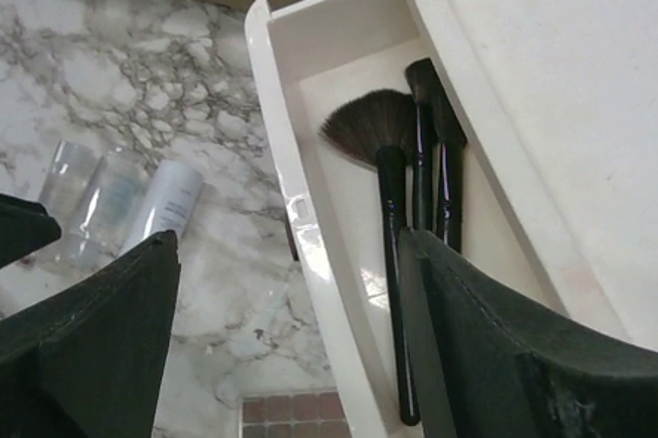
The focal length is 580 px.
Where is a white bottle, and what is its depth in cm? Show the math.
Location: (176, 187)
Edge pixels: (141, 203), (186, 223)
Span in the image = √((186 - 141)² + (223 - 203)²) = 49 px
Real span ≈ 4.3 cm
Distance = focal length · real span / span in the image = 580 · 4.3 / 49 = 50.9 cm
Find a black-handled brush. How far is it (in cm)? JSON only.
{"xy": [373, 128], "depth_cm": 34.9}
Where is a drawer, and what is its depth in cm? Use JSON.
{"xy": [340, 45], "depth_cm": 36.6}
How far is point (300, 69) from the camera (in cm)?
37.6
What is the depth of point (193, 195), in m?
0.53
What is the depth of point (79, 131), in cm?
61.7
